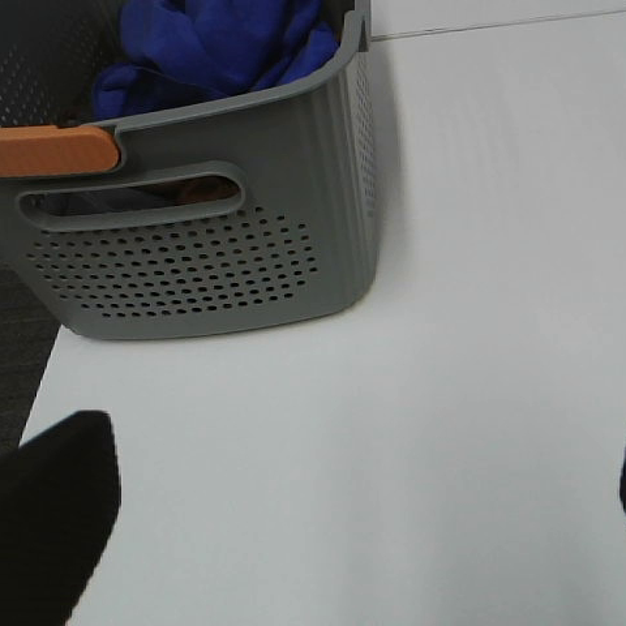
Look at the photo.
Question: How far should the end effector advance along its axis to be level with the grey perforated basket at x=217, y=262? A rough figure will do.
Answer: ~11in.

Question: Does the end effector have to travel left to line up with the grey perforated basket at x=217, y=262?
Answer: Yes.

